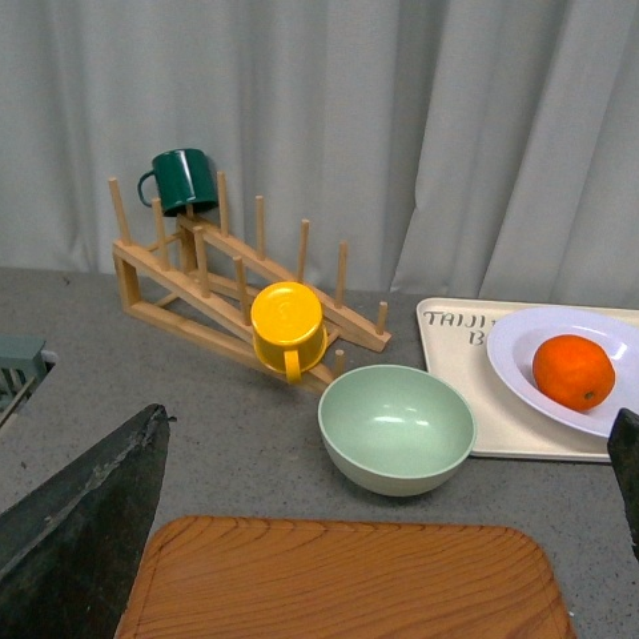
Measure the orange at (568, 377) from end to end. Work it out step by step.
True size ≈ 7.3 cm
Edges: (554, 400), (593, 341)
Size in the image = √((593 - 554)² + (400 - 341)²) = 71 px
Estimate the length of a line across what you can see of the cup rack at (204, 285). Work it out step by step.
True size ≈ 16.7 cm
Edges: (210, 349), (264, 224)
Size in the image = √((264 - 210)² + (349 - 224)²) = 136 px
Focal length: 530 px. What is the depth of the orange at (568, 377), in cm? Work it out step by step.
Distance = focal length · true size / size in the image = 530 · 7.3 / 71 = 54.5 cm
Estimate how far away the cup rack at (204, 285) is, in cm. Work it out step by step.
Distance = focal length · true size / size in the image = 530 · 16.7 / 136 = 65.1 cm
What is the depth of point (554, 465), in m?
0.503
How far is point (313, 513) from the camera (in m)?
0.439
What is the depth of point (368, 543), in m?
0.407
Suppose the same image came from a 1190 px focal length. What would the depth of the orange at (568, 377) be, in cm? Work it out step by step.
Distance = focal length · true size / size in the image = 1190 · 7.3 / 71 = 122.4 cm
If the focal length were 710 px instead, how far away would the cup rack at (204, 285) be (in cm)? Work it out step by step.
Distance = focal length · true size / size in the image = 710 · 16.7 / 136 = 87.2 cm
